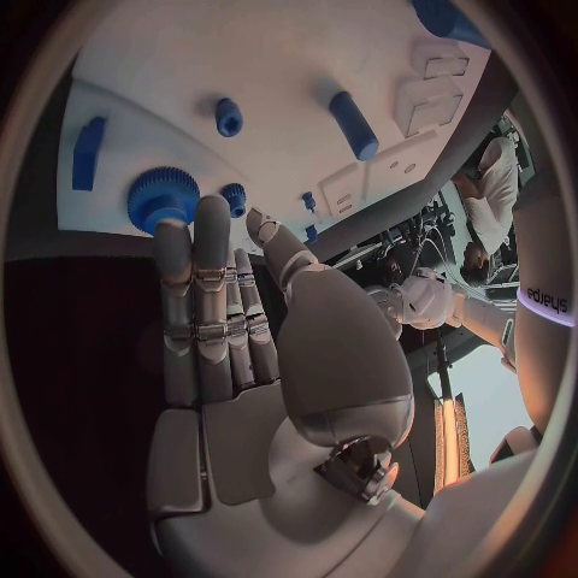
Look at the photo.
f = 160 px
Hey, which is nearer the camera, the point at (x=365, y=184) or the point at (x=199, y=177)?
(A) the point at (x=199, y=177)
(B) the point at (x=365, y=184)
Answer: (A)
Let me know the depth of the point at (x=282, y=155).
(A) 4.7 in
(B) 3.3 in
Answer: (A)
Distance of the point at (x=206, y=157) from camera < 9 in?
(A) No
(B) Yes
Answer: (B)
How far off is the point at (x=206, y=157) from the point at (x=282, y=155)?
(A) 1.2 in
(B) 2.4 in
(C) 0.6 in
Answer: (B)
